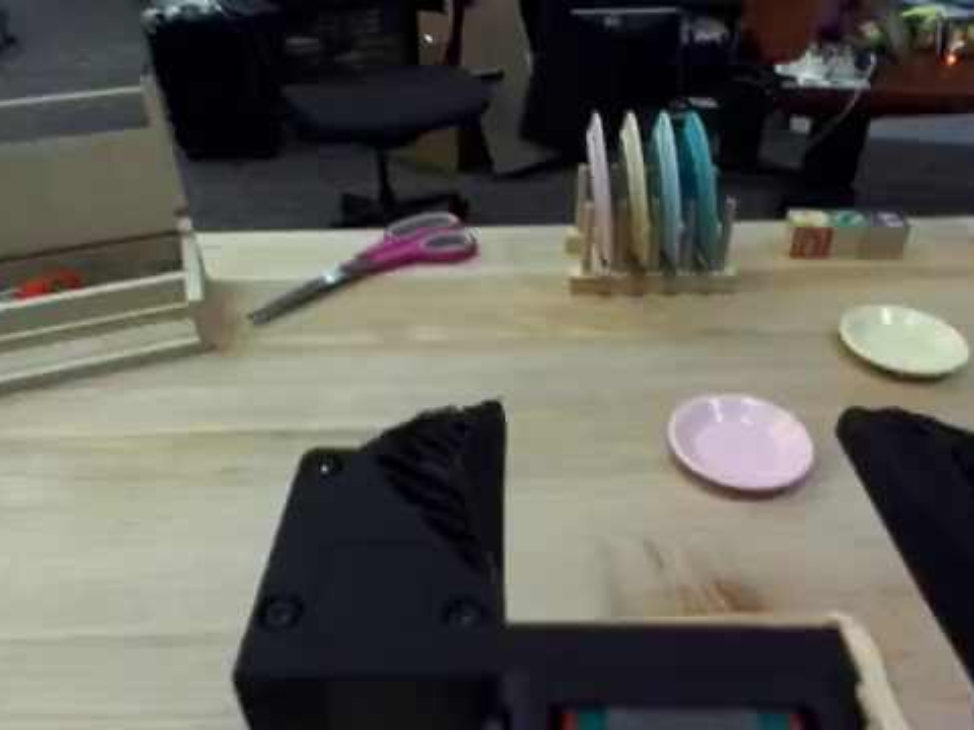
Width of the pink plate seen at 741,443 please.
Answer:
3.1 in
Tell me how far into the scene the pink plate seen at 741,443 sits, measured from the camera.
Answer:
16.7 in
